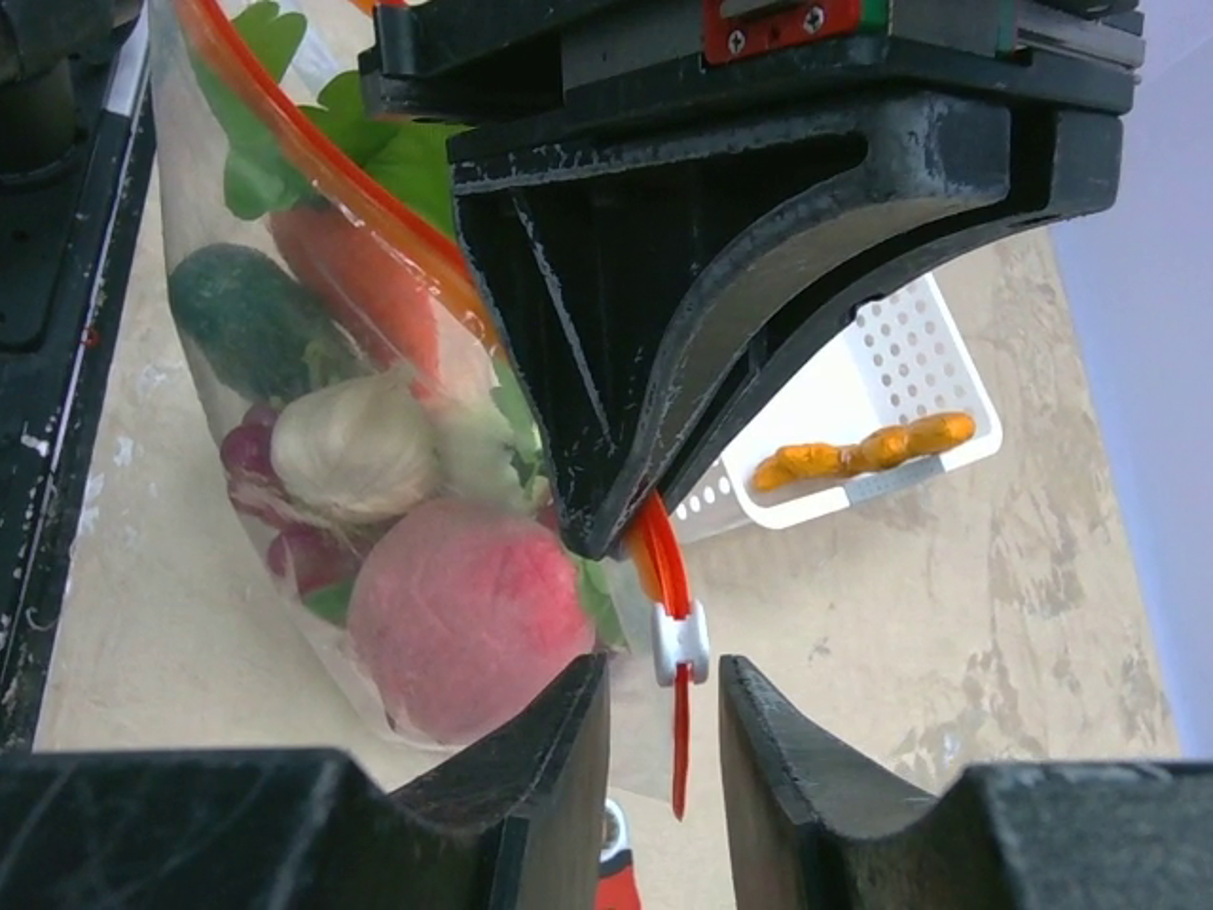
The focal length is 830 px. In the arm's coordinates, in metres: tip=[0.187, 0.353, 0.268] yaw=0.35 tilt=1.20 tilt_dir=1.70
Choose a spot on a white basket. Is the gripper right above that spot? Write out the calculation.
White basket: pixel (893, 374)
Going straight down, the gripper lands at: (376, 759)
Error right in the picture ≈ 0.297 m
Error up in the picture ≈ 0.248 m
Picture right, in the arm's axes = (cos(yaw), sin(yaw)) = (cos(0.35), sin(0.35)) = (0.939, 0.343)
Picture up, in the arm's axes = (-sin(yaw), cos(yaw)) = (-0.343, 0.939)
Move = error right · picture right + error up · picture up = 0.297 · (0.939, 0.343) + 0.248 · (-0.343, 0.939) = (0.194, 0.335) m
Target = tip + move = (0.187, 0.353) + (0.194, 0.335) = (0.381, 0.688) m
Length of the move = √(0.194² + 0.335²) = 0.387 m
Lined up (within 0.02 m)? 0.387 ≥ 0.02, so no
